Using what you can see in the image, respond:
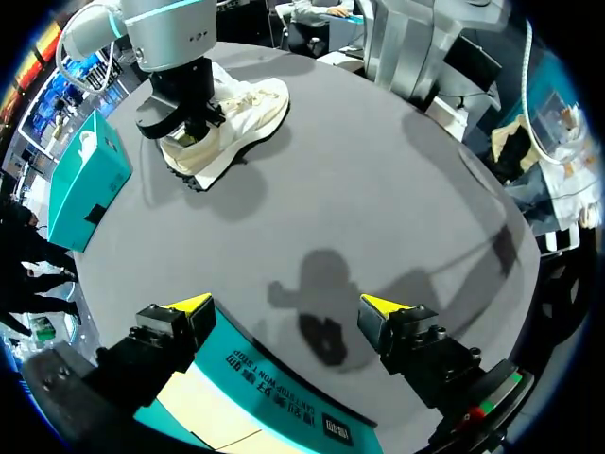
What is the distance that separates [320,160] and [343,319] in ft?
0.87

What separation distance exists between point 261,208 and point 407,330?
0.933 feet

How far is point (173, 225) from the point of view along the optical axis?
0.32 meters

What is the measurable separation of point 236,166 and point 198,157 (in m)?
0.08

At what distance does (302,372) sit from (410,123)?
0.53 m

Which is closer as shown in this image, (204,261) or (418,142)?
(204,261)

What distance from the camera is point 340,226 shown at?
11.96 inches

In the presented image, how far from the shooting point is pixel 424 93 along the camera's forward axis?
583 mm

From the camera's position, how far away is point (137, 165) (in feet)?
1.25

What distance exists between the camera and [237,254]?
0.987 ft

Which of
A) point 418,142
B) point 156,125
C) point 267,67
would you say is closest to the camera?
point 156,125

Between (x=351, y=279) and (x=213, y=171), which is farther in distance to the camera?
(x=213, y=171)

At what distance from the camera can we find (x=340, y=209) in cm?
31.1

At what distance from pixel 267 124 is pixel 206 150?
0.430 feet

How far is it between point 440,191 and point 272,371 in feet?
1.40

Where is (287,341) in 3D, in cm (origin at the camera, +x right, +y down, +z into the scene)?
(-1.2, 16.9, 25.9)

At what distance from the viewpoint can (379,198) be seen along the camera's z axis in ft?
1.03

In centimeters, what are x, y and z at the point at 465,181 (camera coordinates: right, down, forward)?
(36.9, -9.9, 31.1)

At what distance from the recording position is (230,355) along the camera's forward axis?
9.40 inches

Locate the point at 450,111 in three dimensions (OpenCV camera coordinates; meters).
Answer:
(0.772, -0.578, 0.648)

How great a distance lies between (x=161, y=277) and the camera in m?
0.30

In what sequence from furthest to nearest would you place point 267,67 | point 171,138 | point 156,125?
1. point 267,67
2. point 171,138
3. point 156,125

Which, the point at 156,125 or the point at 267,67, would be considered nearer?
the point at 156,125
